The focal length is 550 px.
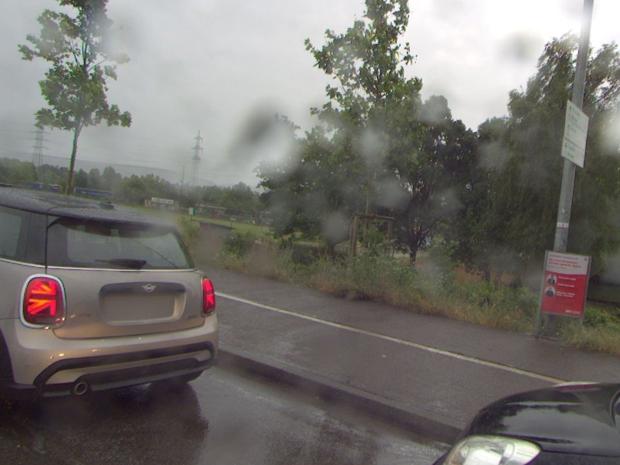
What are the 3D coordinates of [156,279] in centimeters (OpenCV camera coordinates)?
(-108, 32, 414)

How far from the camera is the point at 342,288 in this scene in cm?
967

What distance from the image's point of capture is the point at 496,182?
34014 millimetres

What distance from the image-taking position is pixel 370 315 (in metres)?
8.33

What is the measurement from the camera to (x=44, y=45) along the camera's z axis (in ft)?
58.7

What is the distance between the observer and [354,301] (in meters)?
9.37

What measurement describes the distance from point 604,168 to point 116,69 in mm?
26543

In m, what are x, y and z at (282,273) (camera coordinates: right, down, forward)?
(-0.52, 0.78, 10.97)

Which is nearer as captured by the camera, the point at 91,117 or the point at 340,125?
the point at 340,125

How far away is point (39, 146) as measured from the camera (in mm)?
23039

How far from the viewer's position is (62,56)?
1813cm

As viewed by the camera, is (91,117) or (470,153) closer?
(91,117)

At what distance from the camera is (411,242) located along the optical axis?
138 feet

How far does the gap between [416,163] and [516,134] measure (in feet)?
76.7

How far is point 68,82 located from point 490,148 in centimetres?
2358

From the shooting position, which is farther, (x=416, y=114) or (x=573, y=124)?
(x=416, y=114)

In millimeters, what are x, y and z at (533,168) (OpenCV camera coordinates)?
(13940, -3853, 32441)

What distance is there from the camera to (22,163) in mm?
22675

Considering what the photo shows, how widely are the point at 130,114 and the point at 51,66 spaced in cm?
252

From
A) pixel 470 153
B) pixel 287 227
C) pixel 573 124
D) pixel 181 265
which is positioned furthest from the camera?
pixel 287 227

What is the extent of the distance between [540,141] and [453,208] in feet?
28.0

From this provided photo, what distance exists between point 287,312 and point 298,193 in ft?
127

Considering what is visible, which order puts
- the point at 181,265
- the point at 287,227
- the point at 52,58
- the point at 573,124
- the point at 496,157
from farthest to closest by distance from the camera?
the point at 287,227 > the point at 496,157 > the point at 52,58 > the point at 573,124 > the point at 181,265
